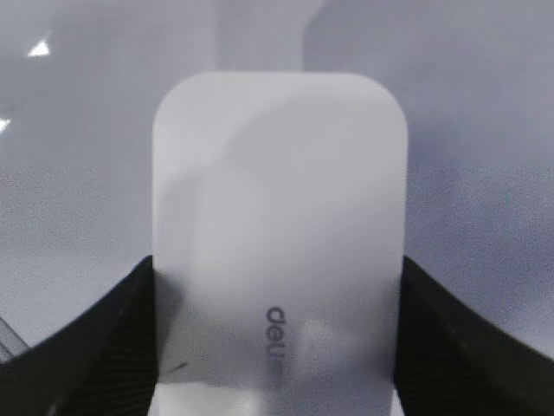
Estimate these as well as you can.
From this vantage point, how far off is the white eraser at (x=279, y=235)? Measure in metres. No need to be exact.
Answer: 0.10 metres
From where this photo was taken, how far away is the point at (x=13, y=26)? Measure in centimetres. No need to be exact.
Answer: 19 centimetres
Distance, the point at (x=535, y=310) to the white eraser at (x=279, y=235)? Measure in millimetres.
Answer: 147 millimetres
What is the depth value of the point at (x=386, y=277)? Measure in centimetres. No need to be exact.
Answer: 10 centimetres
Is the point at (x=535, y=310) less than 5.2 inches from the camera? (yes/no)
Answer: no
